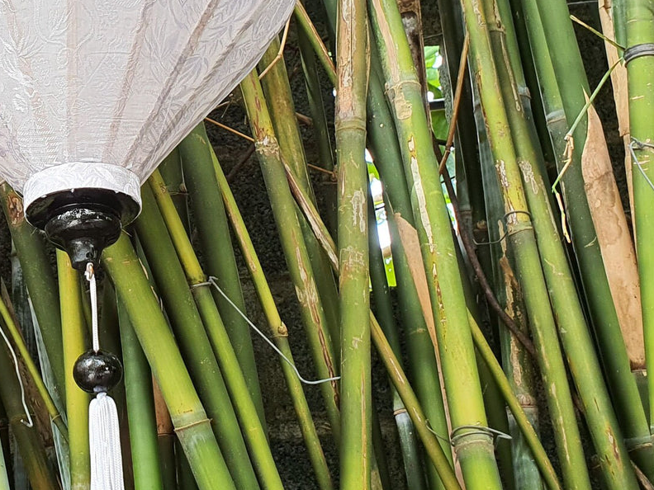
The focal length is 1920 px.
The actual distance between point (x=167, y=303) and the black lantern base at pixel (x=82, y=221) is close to 0.8 feet.
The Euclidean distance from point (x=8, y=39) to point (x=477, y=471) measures 1.7 feet.
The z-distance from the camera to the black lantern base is 4.7 feet.
